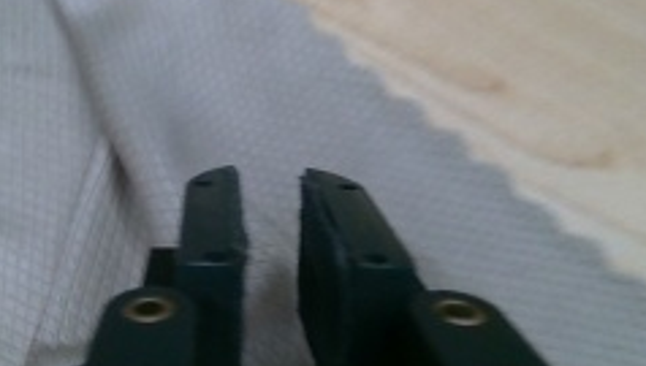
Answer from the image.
The spot at (x=449, y=47) sits deeper in the scene than the spot at (x=386, y=315), by 9.6 cm.
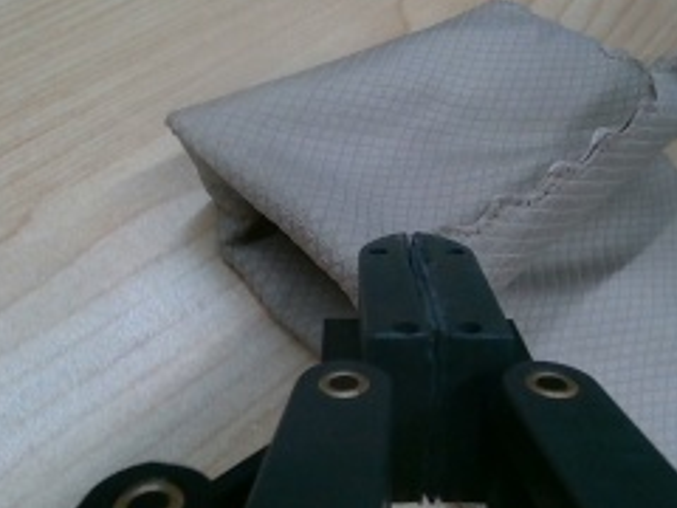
The spot at (x=616, y=331) sits deeper in the scene than the spot at (x=495, y=246), by 3.8 cm.
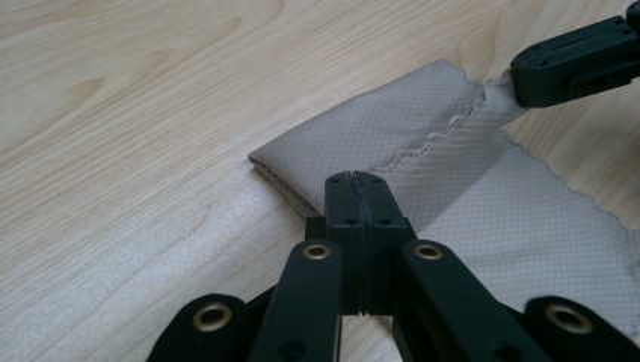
The spot at (x=551, y=110) sits deeper in the scene than the spot at (x=453, y=198), by 3.9 cm.
